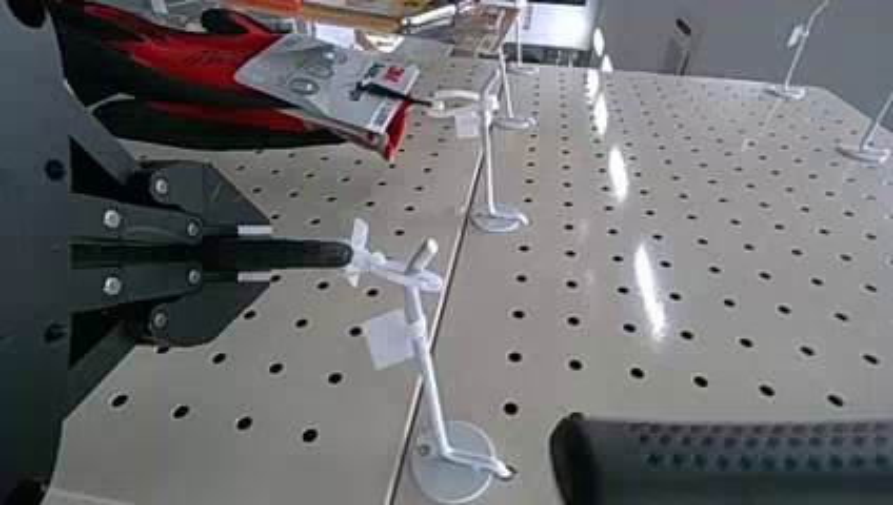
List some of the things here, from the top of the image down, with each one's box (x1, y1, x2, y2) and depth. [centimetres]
- white pegboard hook: [767, 0, 830, 101], 50.7 cm
- red black glove: [51, 2, 409, 158], 24.2 cm
- white pegboard hook: [495, 48, 537, 130], 44.8 cm
- white pegboard hook: [428, 72, 531, 231], 27.2 cm
- white pegboard hook: [350, 219, 514, 503], 17.6 cm

